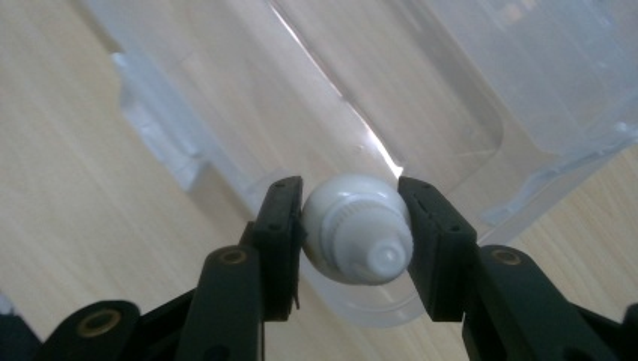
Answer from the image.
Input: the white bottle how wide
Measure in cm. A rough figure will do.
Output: around 3cm
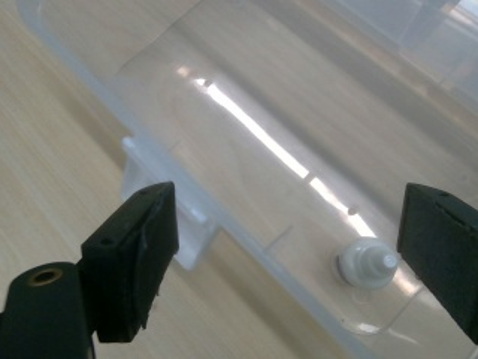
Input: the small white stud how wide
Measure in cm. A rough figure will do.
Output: around 4cm
